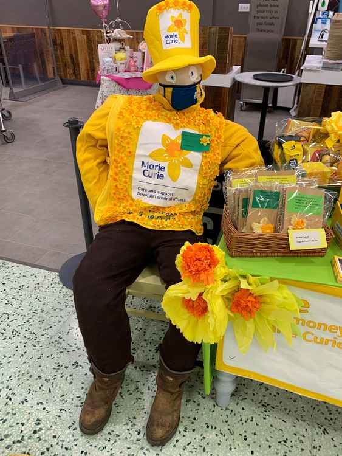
Q1. Say which is nearer to the lens: the yellow sleeve @ <94, 152> or the wicker basket @ <263, 242>.
A1. The wicker basket is closer to the camera.

Q2. how far apart the yellow sleeve @ <94, 152> and the wicker basket @ <263, 242>
(in meters) No need to be exact.
A2. That's roughly 0.9 metres.

Q3. Is the separation between the black metal stand @ <84, 206> and the camera under 2 metres?
A3. No

Q4. What's the z-distance of the brown trousers @ <112, 284> from the camera (meters)? No need to be exact.
A4. Roughly 2.3 metres.

Q5. How far does the artificial daffodil bouquet @ <227, 301> sit from the brown trousers @ <112, 284> (meters)? No need to be exact.
A5. Straight line: 0.5 metres.

Q6. depth of the brown suede boot @ <166, 405>
(in meters) No need to be exact.
A6. The brown suede boot @ <166, 405> sits about 2.4 metres away.

Q7. between the surface at <15, 247> and the artificial daffodil bouquet @ <227, 301> which is further from camera
A7. The surface at <15, 247> is the more distant one.

Q8. please estimate depth for the surface at <164, 82>
(in meters) No need to be exact.
A8. Approximately 2.4 metres.

